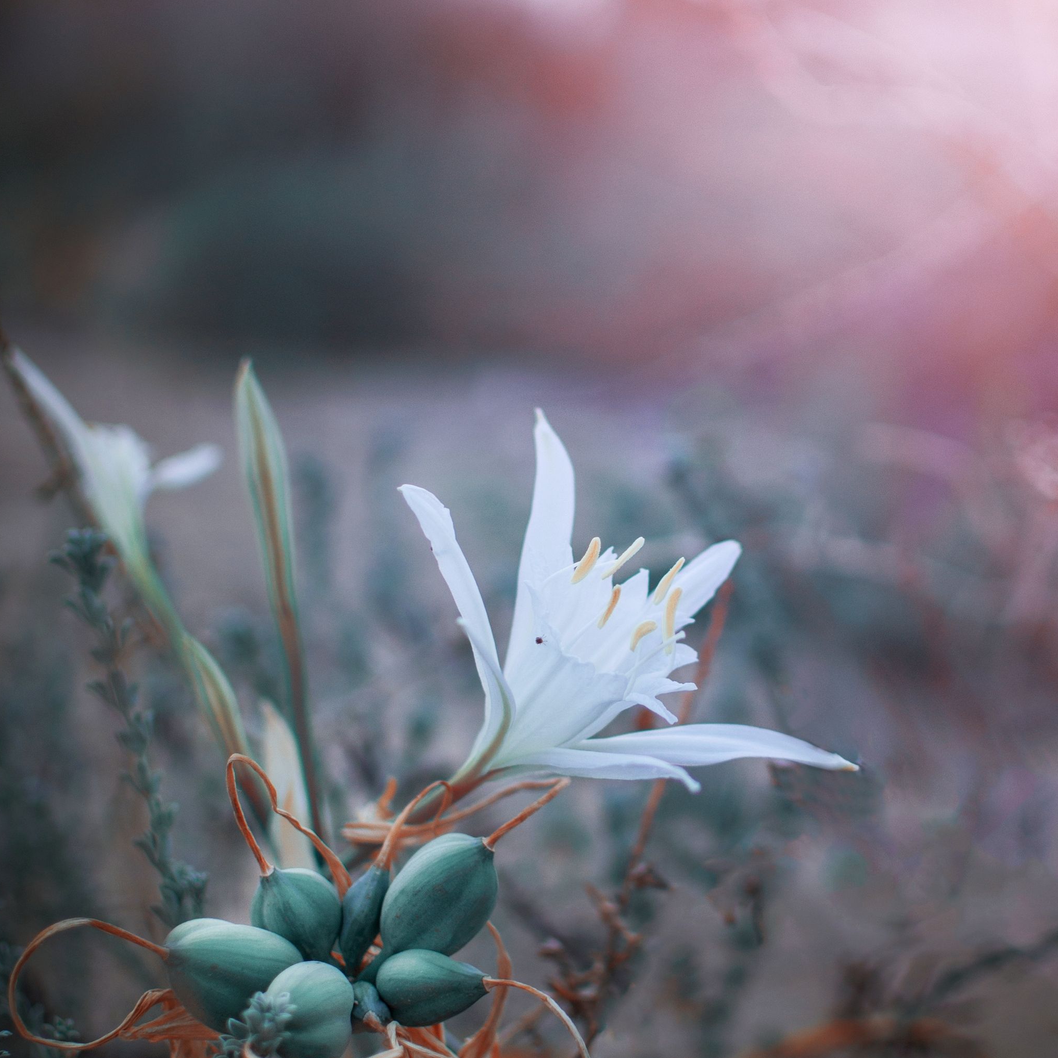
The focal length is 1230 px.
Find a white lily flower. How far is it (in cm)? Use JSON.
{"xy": [591, 649], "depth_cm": 25.4}
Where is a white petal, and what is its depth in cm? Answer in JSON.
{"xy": [465, 609], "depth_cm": 22.2}
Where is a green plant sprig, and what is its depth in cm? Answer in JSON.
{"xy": [132, 722], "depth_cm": 24.6}
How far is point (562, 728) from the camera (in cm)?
24.0
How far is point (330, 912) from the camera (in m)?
0.223
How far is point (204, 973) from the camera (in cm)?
20.2
